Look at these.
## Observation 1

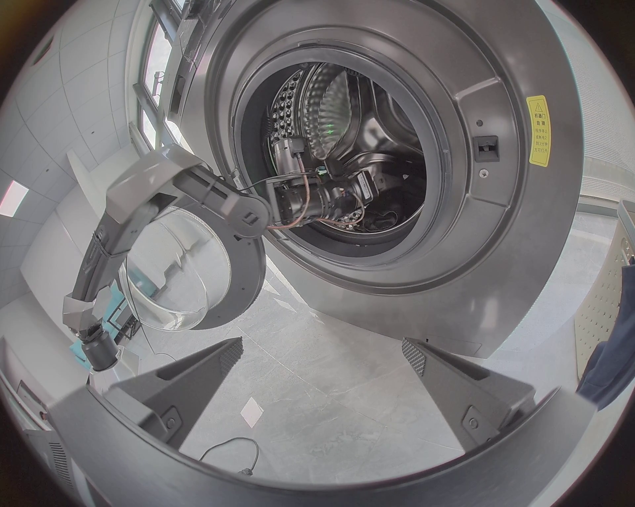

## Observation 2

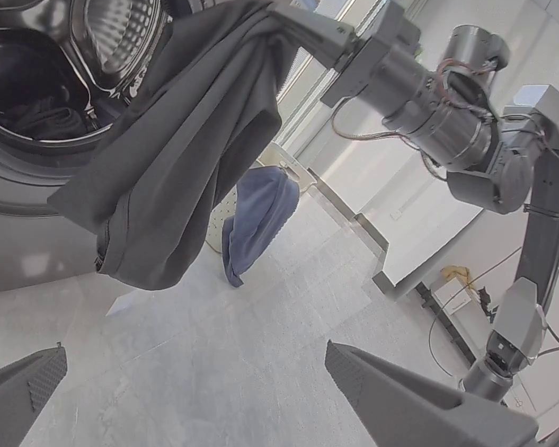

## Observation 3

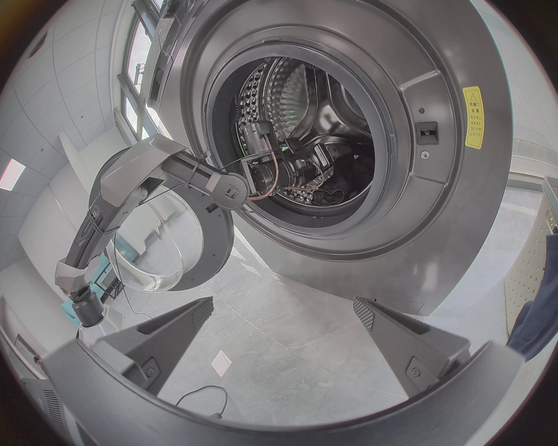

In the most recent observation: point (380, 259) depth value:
0.227 m
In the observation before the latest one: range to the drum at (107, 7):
0.369 m
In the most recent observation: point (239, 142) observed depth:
0.320 m
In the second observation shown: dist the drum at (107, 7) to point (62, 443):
0.786 m
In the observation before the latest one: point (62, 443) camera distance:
0.257 m
